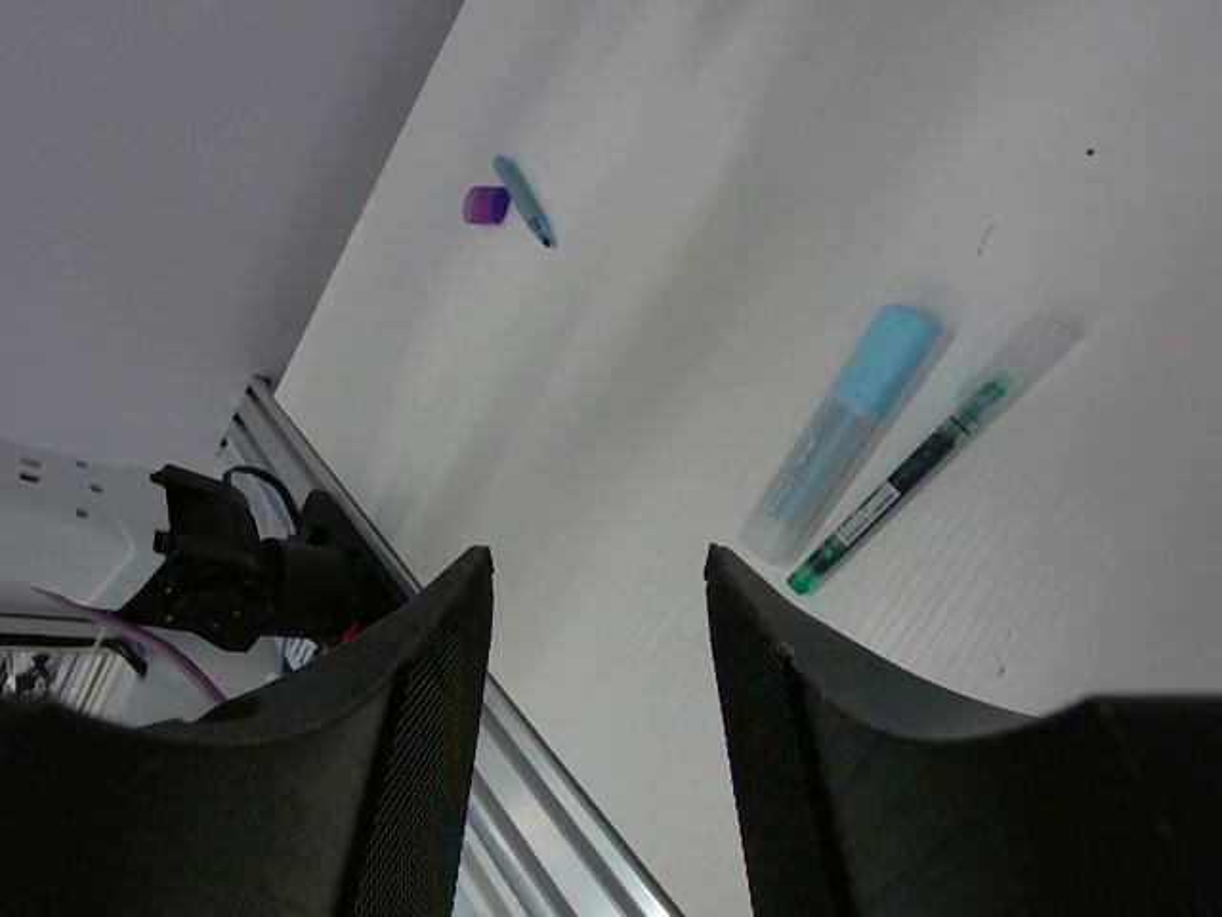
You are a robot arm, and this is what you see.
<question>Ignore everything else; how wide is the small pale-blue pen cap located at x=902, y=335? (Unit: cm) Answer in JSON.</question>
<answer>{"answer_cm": 2.4}</answer>
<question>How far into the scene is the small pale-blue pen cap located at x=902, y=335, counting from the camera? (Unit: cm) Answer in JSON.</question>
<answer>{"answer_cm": 29.1}</answer>
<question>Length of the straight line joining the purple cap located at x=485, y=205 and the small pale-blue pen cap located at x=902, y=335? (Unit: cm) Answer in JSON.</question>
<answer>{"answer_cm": 31.9}</answer>
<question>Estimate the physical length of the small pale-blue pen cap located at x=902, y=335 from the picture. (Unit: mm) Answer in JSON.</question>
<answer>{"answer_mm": 42}</answer>
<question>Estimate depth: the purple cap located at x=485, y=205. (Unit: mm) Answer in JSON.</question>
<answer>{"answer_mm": 507}</answer>
